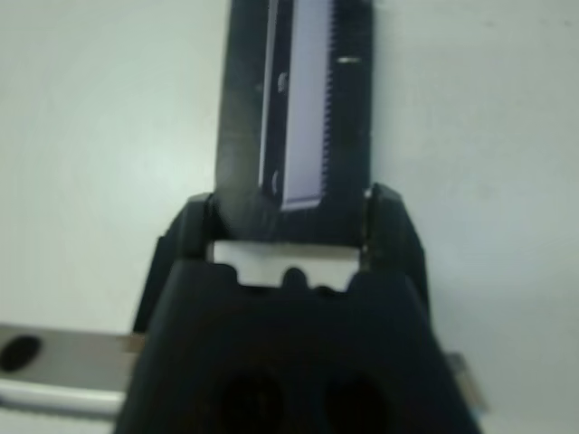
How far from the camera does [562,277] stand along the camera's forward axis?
0.360 ft

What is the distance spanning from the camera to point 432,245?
0.381 ft

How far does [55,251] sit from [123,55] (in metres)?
0.108

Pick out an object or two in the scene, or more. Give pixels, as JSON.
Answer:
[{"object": "lid", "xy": [308, 99]}]

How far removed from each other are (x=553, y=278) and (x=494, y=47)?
0.356 ft

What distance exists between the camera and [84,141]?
0.453 ft

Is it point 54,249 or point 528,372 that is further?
point 54,249

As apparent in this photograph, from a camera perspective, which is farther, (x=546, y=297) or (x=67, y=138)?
(x=67, y=138)

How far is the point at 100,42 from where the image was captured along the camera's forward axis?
0.144 metres

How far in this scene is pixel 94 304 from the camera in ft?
0.419

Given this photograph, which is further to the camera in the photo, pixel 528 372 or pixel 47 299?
pixel 47 299

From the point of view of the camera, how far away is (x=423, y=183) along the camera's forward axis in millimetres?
120

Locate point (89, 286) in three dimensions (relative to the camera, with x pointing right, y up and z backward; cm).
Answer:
(-8.9, -3.3, -12.9)

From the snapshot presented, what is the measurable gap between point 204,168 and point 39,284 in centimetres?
10.1

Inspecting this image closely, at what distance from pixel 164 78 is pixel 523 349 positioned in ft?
0.679

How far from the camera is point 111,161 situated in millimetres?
135

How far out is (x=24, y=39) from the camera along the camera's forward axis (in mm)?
150

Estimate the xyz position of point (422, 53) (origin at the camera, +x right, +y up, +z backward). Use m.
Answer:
(0.071, 0.078, -0.126)
